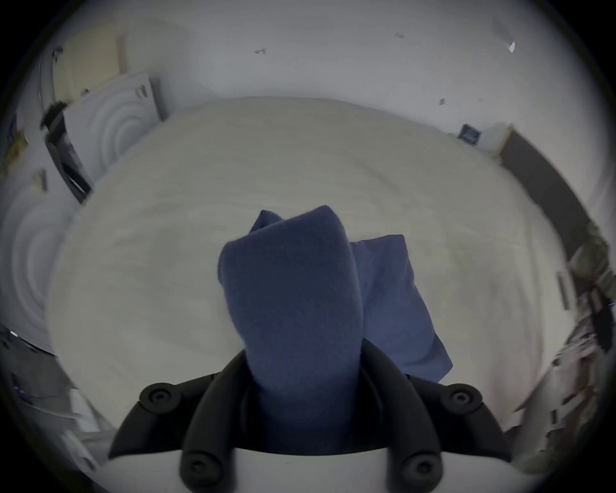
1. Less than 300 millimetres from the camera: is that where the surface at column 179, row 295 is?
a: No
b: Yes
b
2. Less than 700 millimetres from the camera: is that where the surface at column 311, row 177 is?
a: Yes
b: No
a
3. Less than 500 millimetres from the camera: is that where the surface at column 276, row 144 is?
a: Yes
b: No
a
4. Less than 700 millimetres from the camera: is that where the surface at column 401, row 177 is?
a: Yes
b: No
a
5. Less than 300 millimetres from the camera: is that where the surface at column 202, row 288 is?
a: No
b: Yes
b
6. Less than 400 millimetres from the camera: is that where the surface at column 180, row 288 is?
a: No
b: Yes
b
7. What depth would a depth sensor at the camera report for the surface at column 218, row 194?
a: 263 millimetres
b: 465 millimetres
a
